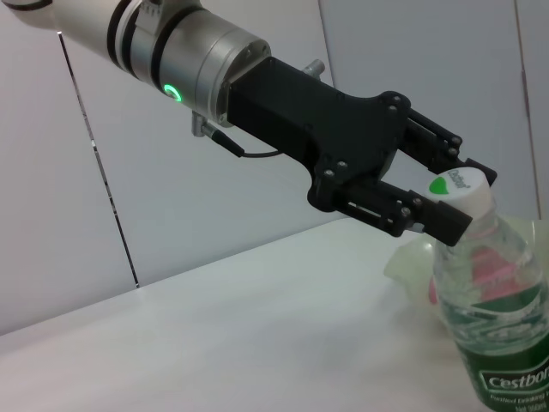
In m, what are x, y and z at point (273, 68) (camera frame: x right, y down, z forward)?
(-0.004, -0.080, 0.301)

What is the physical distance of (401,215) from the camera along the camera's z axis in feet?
0.867

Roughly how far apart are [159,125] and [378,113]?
56.7 centimetres

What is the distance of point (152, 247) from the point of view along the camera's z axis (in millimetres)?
823

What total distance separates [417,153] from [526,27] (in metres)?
0.310

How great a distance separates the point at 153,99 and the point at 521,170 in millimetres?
519

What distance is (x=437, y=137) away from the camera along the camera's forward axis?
0.311 m

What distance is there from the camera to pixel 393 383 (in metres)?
0.424

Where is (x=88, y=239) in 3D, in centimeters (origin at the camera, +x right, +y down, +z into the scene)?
(-28.6, 4.8, 78.2)

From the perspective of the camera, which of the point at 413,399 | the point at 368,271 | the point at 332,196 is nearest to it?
the point at 332,196

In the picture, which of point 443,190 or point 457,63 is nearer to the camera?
point 443,190

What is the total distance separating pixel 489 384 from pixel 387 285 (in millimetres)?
301

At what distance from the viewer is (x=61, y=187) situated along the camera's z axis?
0.756 metres

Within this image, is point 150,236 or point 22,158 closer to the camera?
point 22,158

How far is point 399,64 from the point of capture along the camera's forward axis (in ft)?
2.423

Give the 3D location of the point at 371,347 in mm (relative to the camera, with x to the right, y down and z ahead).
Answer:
(85, 130, 485)

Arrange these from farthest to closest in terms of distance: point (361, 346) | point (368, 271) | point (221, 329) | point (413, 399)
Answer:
point (368, 271) → point (221, 329) → point (361, 346) → point (413, 399)

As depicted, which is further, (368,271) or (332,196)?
(368,271)

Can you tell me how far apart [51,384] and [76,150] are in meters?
0.341

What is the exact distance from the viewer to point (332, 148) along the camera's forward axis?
276 mm

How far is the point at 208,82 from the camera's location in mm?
291

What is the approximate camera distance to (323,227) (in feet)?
3.018

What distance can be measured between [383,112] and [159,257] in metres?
0.608
